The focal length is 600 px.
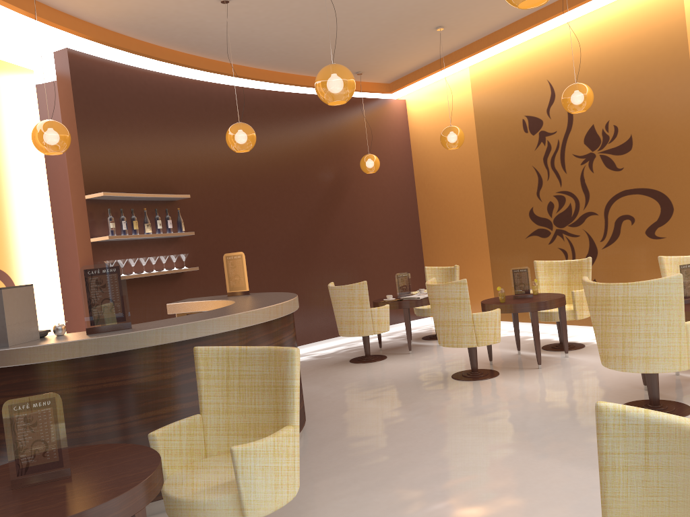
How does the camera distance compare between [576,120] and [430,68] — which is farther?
[430,68]

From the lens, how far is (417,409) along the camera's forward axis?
5.08m

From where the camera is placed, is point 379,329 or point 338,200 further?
point 338,200

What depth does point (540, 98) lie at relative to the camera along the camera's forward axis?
25.5 feet

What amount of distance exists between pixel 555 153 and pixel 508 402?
3959 mm

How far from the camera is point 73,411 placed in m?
3.38

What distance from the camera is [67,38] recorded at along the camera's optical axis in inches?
239

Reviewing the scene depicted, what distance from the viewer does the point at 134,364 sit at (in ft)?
11.4

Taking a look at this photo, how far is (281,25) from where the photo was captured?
6.70 metres

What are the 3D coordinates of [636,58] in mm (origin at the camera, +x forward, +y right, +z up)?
(6654, 3245, 2225)

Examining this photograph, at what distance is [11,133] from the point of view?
20.6ft

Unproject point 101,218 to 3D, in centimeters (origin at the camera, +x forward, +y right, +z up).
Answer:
(630, -257, 42)

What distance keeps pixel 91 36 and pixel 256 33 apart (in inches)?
70.3

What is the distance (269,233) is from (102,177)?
256 cm

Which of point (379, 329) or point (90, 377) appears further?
point (379, 329)

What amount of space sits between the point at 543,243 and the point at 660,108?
2.21 meters

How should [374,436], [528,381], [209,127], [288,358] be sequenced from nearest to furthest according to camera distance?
[288,358]
[374,436]
[528,381]
[209,127]

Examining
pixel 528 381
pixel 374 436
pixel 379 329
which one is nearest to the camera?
pixel 374 436

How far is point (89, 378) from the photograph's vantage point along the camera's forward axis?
3.40 m

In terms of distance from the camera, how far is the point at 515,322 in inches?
268

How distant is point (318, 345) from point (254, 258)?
5.71ft

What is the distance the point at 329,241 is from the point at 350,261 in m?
0.48

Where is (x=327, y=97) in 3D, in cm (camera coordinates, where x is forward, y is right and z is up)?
(429, -13, 116)
